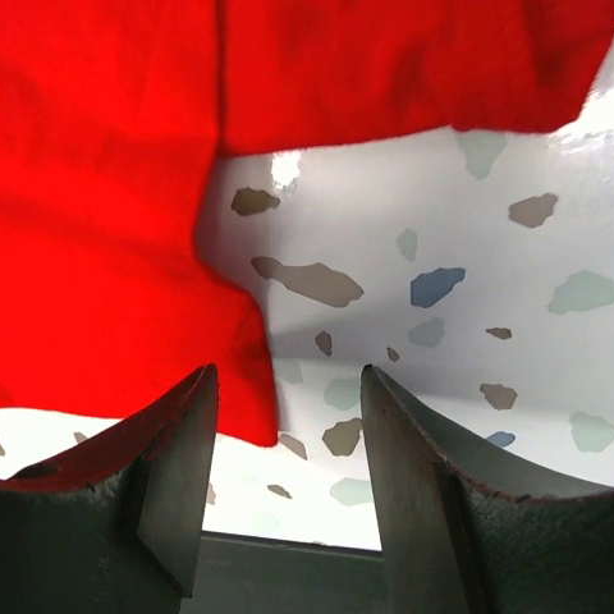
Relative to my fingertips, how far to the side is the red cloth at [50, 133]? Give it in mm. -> Left: 62 mm.
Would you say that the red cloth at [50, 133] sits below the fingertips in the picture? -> No.
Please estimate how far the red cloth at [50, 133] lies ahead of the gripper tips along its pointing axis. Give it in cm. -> Approx. 3.8 cm.
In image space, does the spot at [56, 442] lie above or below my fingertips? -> Below.
